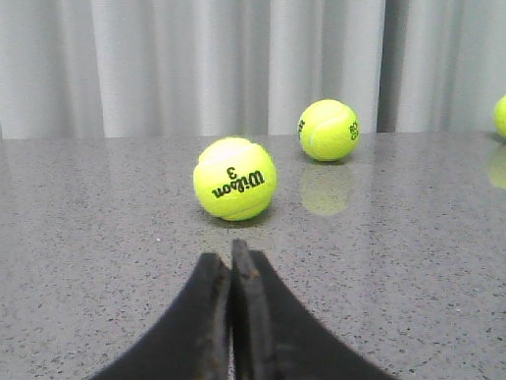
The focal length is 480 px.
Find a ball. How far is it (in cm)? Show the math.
Position in the image: (235, 171)
Edge pixels: (221, 217), (248, 140)
Size in the image = √((248 - 221)² + (217 - 140)²) = 82 px
Real size ≈ 6.3 cm
Distance from the camera = focal length × real size / size in the image = 480 × 6.3 / 82 = 36.9 cm
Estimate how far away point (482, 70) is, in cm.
64.2
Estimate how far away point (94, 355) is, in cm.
24.4
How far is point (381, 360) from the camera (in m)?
0.236
